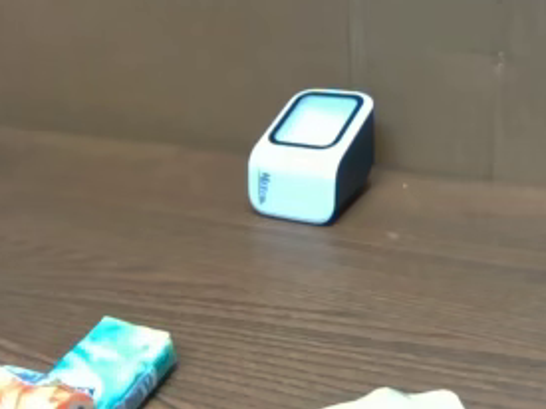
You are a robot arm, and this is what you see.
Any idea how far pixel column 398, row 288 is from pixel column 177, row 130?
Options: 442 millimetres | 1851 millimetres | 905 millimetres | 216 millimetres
442 millimetres
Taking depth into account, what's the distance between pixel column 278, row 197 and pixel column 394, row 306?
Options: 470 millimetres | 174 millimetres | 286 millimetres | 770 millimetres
174 millimetres
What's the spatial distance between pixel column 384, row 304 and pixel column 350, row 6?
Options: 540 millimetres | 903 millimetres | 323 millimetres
323 millimetres
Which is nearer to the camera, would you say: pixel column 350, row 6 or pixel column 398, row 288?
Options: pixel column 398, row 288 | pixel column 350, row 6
pixel column 398, row 288
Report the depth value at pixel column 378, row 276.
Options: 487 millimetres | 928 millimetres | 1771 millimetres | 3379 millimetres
487 millimetres
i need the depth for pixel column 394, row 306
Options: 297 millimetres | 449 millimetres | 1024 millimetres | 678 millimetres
449 millimetres
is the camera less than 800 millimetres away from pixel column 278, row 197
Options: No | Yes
Yes
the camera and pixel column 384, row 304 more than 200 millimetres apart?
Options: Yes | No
Yes
